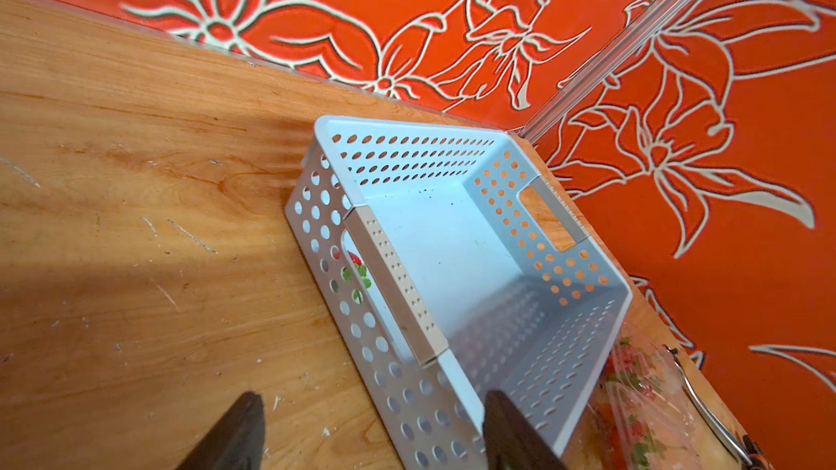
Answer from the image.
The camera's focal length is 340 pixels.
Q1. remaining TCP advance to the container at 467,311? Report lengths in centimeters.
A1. 17.6 cm

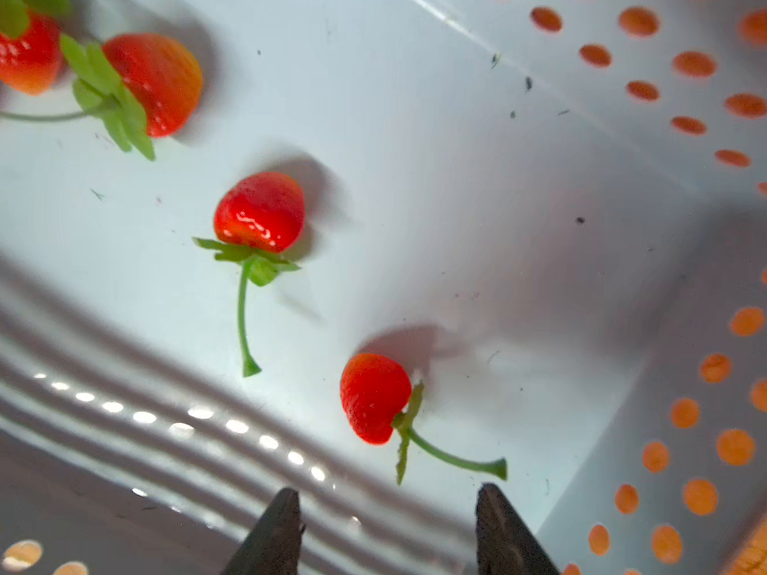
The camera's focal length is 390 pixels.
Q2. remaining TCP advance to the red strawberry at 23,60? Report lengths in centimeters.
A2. 5.4 cm

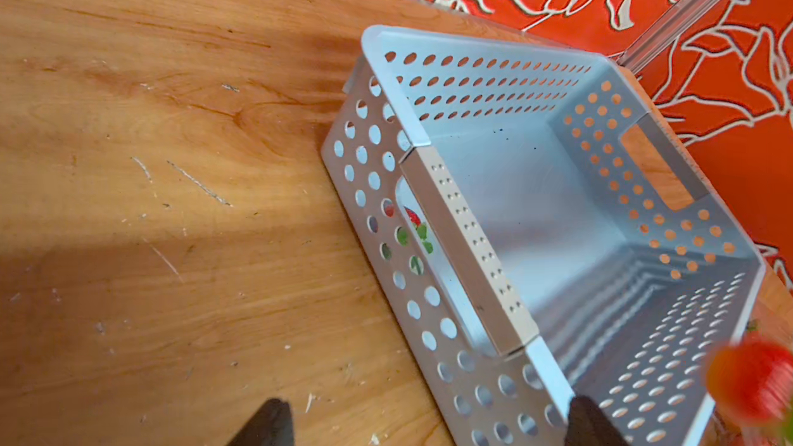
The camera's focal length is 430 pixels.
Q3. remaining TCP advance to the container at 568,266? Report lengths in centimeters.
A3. 19.6 cm

